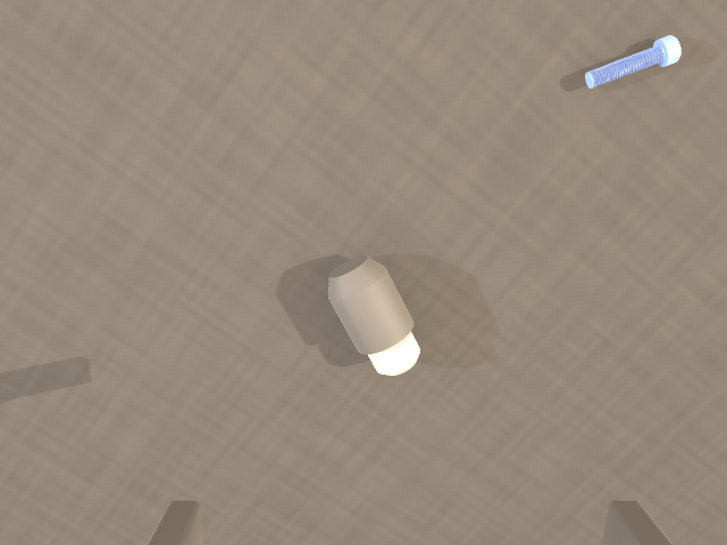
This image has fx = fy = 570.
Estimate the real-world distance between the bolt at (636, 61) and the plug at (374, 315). 12.4 centimetres
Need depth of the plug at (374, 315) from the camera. 20.3 centimetres
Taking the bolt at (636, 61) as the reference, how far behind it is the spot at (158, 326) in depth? 3.2 centimetres
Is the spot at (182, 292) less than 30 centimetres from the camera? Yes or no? Yes
